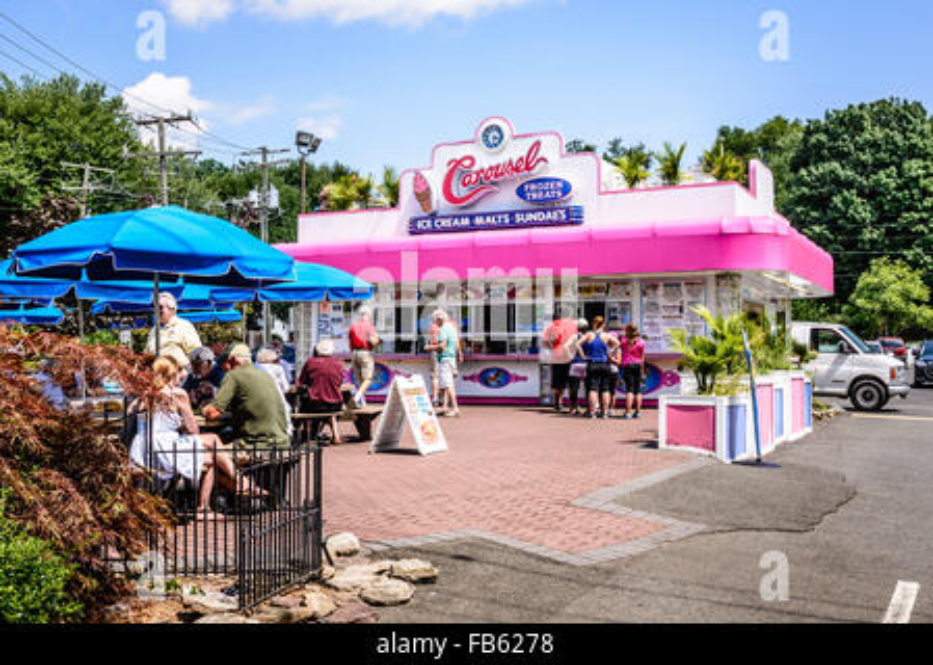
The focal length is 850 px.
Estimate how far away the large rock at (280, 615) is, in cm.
482.4
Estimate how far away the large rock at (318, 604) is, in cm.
507.8
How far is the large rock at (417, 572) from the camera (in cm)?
564.8
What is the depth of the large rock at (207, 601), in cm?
503.1
